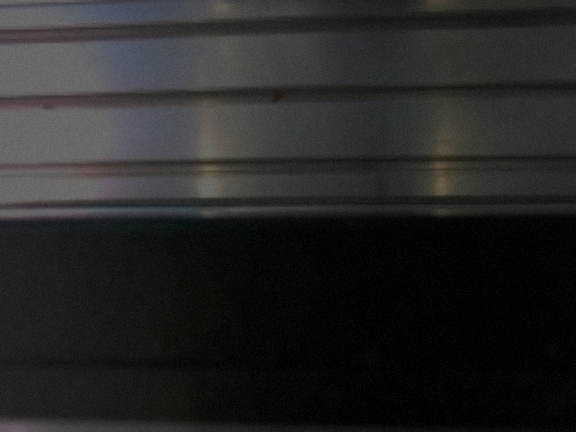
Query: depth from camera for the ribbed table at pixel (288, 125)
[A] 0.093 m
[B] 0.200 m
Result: B
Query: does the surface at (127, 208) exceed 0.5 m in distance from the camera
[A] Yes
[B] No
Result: B
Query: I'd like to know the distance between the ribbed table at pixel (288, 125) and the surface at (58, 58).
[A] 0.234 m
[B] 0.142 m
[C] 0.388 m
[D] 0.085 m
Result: B
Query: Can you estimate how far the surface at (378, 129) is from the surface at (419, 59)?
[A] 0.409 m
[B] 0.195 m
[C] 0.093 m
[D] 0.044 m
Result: D
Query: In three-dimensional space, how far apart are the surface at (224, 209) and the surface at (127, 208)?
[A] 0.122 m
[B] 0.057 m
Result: B
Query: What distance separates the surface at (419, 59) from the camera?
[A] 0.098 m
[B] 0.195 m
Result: B
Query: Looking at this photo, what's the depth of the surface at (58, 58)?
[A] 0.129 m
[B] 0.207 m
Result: B
